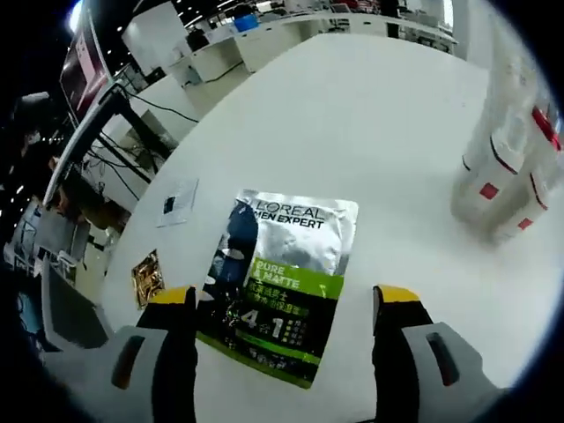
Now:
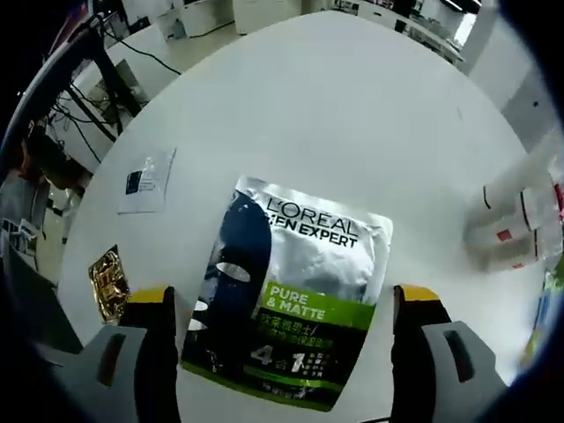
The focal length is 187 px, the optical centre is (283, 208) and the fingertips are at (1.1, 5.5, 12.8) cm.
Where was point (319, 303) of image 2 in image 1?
[294, 273]
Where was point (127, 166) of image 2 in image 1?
[164, 194]
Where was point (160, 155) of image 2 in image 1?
[188, 183]
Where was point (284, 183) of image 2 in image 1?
[269, 190]
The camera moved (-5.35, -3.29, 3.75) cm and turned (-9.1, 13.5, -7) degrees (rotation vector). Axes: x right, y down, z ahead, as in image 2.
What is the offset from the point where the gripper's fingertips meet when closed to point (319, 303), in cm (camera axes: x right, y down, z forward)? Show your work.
Match in image 1: (294, 273)
Lens distortion: large, but it mostly cancels out here
With the camera's turn undone = (294, 273) rotated by (9.1, -13.5, 7) degrees = (244, 240)
Shift in x = 244 - 319 = -75 px
Pixels from centre = 244 - 283 = -39 px
Depth = (focal length * move right - pixels from centre * move ahead) / shift = (187 * (-5.35) - (-39) * 3.75) / (-75) = (-1000.45 - (-146.25)) / (-75) = -854.2 / (-75) = 11.4 cm
Right of the camera ≈ 2.4 cm
Down from the camera ≈ 6.5 cm
Offset = (right, down, depth) - fingertips = (2.4, 6.5, 11.4) - (1.1, 5.5, 12.8) = (1.3, 1.0, -1.4) cm
If I closed now, would that point be between the fingertips? yes
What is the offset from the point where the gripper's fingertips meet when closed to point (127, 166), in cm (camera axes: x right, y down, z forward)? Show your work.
Match in image 1: (164, 194)
Lens distortion: too large to triangulate
Depth ≈ 14.3 cm
Right of the camera ≈ -16.7 cm
Down from the camera ≈ -4.4 cm
Offset = (right, down, depth) - fingertips = (-16.7, -4.4, 14.3) - (1.1, 5.5, 12.8) = (-17.8, -9.9, 1.5) cm
If I closed now, would that point be between the fingertips? no
